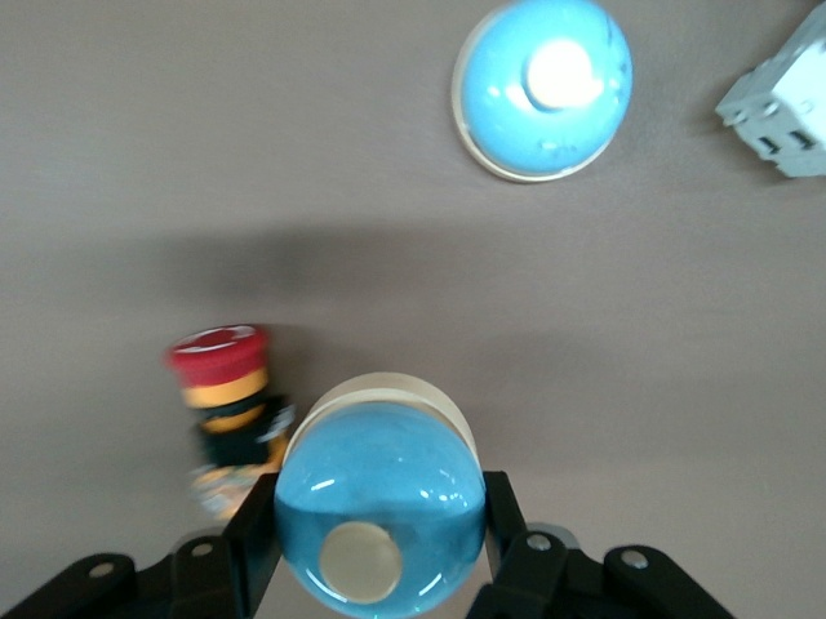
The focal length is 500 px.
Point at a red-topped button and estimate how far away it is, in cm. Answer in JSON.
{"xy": [220, 355], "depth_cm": 19.1}
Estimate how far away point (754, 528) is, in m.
0.230
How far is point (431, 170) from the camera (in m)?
0.200
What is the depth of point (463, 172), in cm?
20.0
